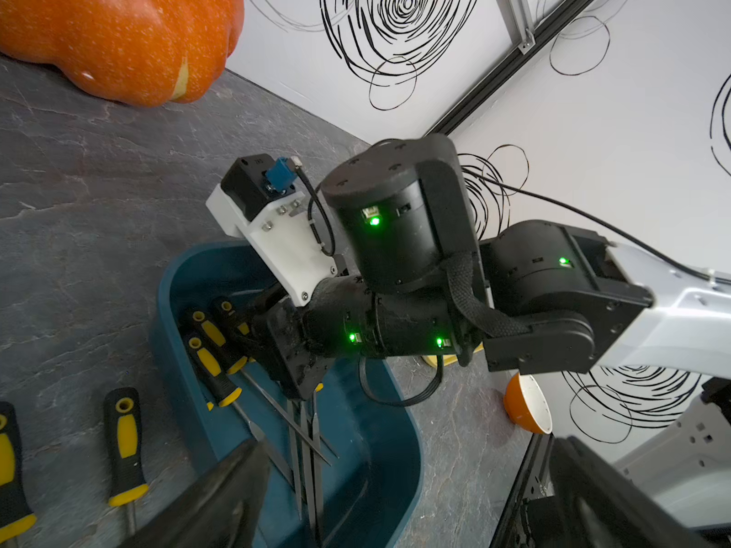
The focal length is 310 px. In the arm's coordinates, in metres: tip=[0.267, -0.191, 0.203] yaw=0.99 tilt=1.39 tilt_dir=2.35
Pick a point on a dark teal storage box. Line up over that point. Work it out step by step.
Dark teal storage box: at (373, 480)
Going straight down, the gripper lands at: (168, 540)
Error right in the picture ~ 0.153 m
Error up in the picture ~ 0.059 m
Picture right, in the arm's axes = (cos(yaw), sin(yaw)) = (cos(0.99), sin(0.99)) = (0.549, 0.836)
Picture up, in the arm's axes = (-sin(yaw), cos(yaw)) = (-0.836, 0.549)
Move = error right * picture right + error up * picture up = 0.153 * (0.549, 0.836) + 0.059 * (-0.836, 0.549) = (0.035, 0.160) m
Goal = tip + move = (0.267, -0.191) + (0.035, 0.160) = (0.302, -0.031) m
Length of the move = sqrt(0.035**2 + 0.160**2) = 0.164 m
Already lined up (within 0.02 m)? 0.164 >= 0.02, so no
